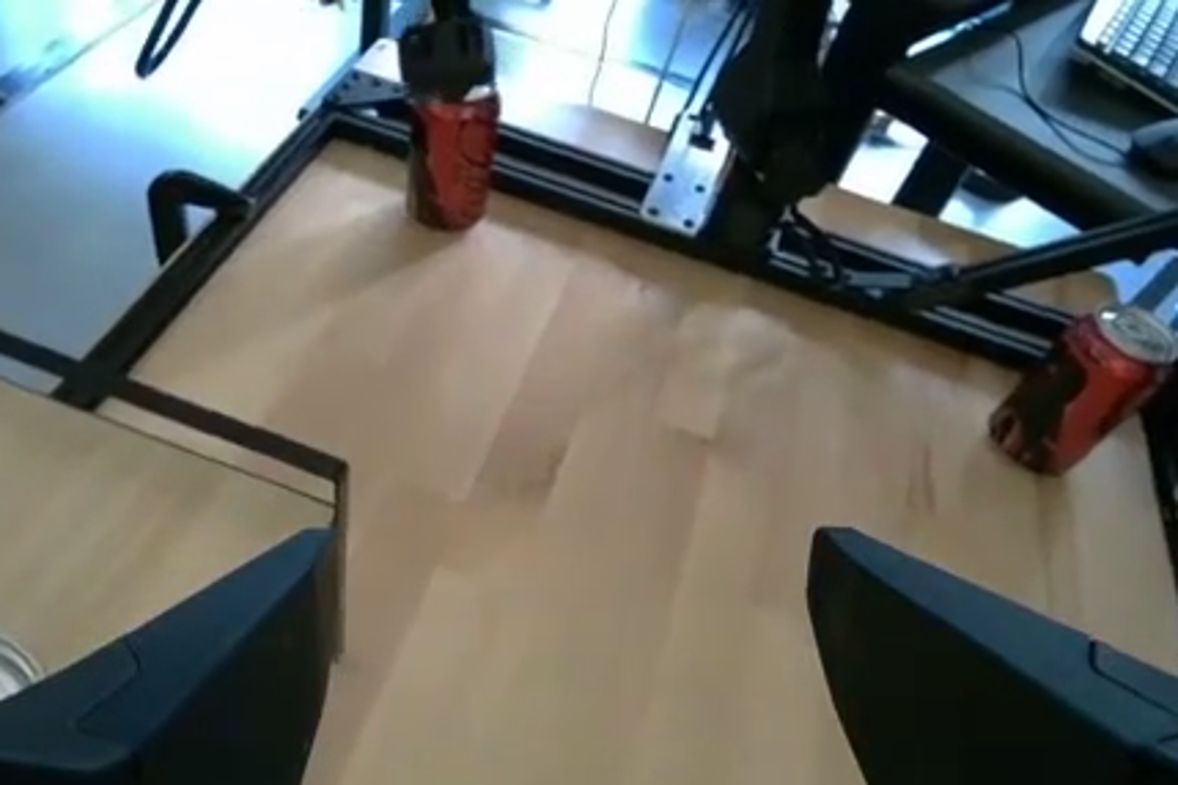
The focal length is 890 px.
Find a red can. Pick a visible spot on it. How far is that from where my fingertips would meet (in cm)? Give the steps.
Where the fingertips would meet: at (565, 565), depth ≈ 11.0 cm
Red can: at (1094, 382), depth ≈ 58.7 cm
Forward = object depth - fingertip depth = 58.7 - 11.0 = 47.7 cm
Right of the fingertips ≈ 39.7 cm
Down from the fingertips ≈ -3.7 cm
Distance = √(forward² + right² + down²) = √(47.7² + 39.7² + (-3.7)²) = 62.2 cm
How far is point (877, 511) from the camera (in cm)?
60.9
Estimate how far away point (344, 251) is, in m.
0.697
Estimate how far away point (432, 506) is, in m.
0.561
